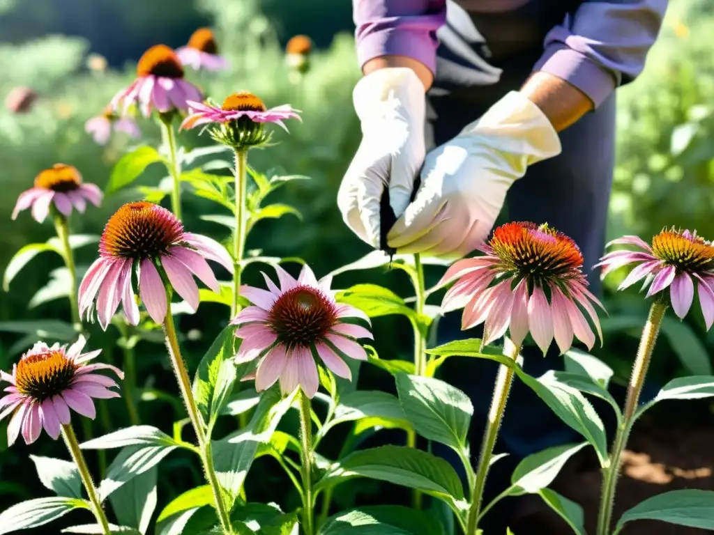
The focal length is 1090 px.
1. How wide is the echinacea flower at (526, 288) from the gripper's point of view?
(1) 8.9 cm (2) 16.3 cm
1
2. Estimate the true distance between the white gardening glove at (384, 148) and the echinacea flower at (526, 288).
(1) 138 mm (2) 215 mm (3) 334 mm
3
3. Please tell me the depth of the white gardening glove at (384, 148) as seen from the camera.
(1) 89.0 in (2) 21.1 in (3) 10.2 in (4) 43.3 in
4
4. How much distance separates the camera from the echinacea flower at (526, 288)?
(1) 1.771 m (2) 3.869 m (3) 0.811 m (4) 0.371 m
3
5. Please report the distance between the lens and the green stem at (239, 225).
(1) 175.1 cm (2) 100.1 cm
2
